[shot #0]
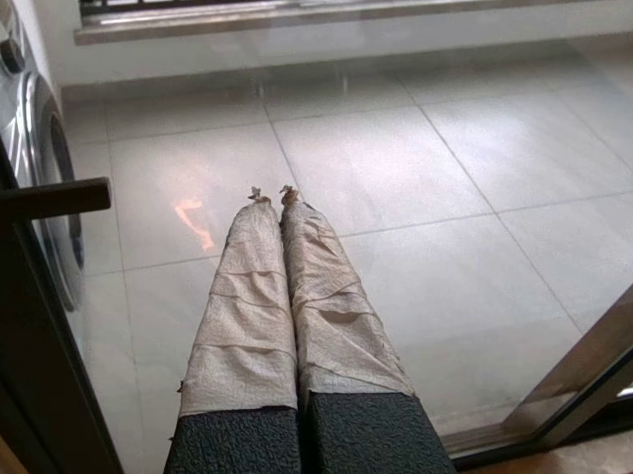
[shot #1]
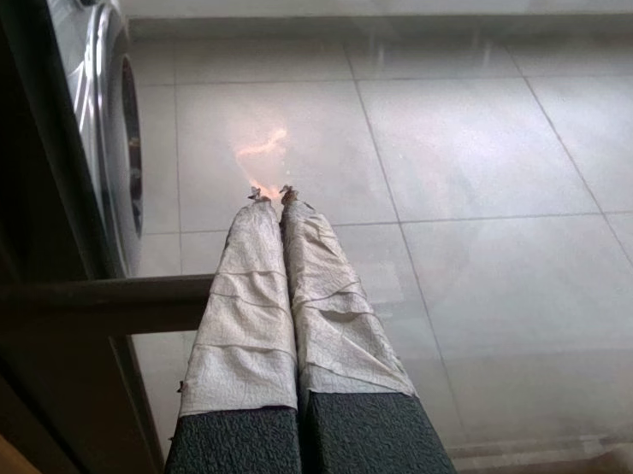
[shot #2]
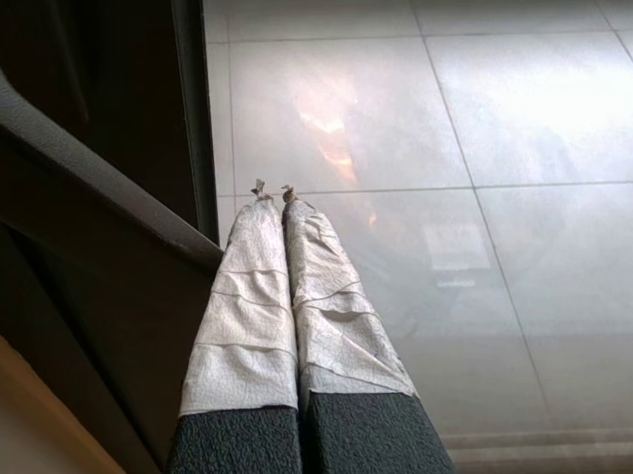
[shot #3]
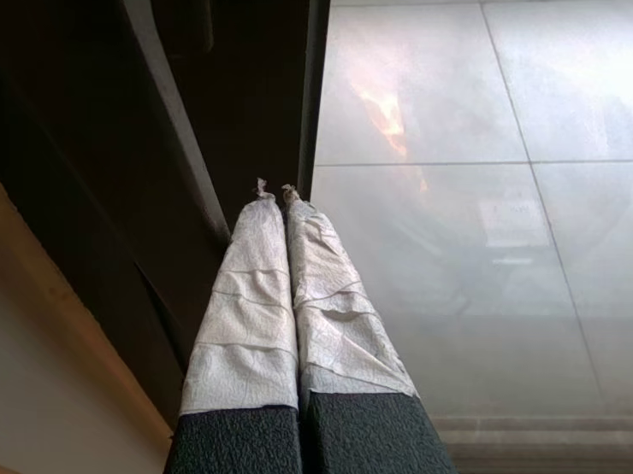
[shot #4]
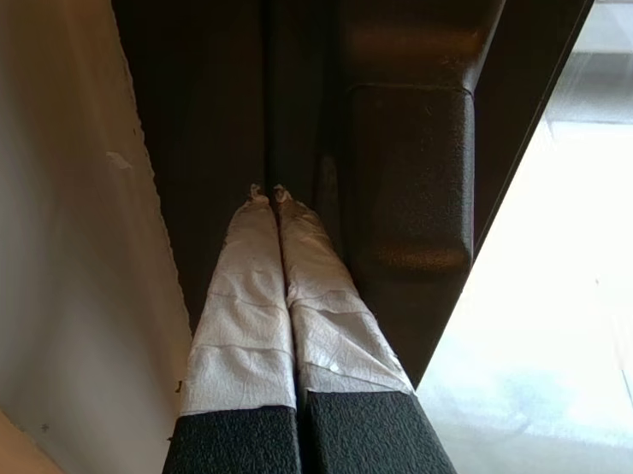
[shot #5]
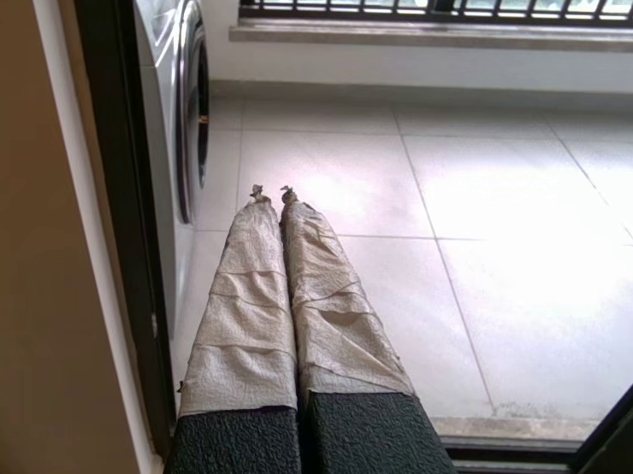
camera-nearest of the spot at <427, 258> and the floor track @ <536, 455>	floor track @ <536, 455>
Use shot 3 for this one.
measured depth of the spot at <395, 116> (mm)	1509
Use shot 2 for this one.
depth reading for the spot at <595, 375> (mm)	1254
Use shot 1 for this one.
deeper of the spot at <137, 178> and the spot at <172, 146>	spot at <172, 146>
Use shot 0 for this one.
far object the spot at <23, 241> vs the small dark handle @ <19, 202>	spot at <23, 241>
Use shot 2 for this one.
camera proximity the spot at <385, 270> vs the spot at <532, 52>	spot at <385, 270>
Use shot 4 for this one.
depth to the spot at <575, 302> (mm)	1422
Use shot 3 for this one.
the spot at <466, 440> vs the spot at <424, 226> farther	spot at <424, 226>
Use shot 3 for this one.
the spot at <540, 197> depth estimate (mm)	1411
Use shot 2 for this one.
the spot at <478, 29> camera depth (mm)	1808
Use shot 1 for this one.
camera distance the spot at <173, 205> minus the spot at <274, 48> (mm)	-366
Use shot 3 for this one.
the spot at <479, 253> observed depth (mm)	1325
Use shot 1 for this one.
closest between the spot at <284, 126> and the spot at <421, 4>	spot at <284, 126>
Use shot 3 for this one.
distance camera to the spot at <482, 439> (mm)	1140
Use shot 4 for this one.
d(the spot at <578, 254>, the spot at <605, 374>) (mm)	319
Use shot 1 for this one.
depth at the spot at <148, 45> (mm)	1845
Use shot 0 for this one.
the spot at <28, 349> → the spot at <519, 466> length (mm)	1245
